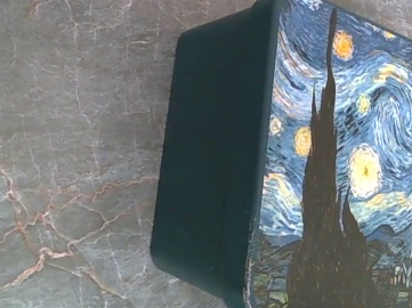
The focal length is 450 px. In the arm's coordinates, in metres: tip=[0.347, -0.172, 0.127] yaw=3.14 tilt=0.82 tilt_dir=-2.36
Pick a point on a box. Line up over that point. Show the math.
Box: at (371, 160)
Where the gripper would land: (36, 209)
Gap right in the image: about 0.120 m
Gap up in the image: about 0.018 m
Image right, in the arm's axes = (cos(yaw), sin(yaw)) = (cos(3.14), sin(3.14)) = (-1.000, 0.002)
Image up, in the arm's axes = (-sin(yaw), cos(yaw)) = (-0.002, -1.000)
Move = gap right * image right + gap up * image up = 0.120 * (-1.000, 0.002) + 0.018 * (-0.002, -1.000) = (-0.120, -0.018) m
Goal = tip + move = (0.347, -0.172) + (-0.120, -0.018) = (0.227, -0.190) m
Distance to move = sqrt((-0.120)^2 + (-0.018)^2) = 0.121 m
Already lined up (within 0.02 m)? 0.121 >= 0.02, so no
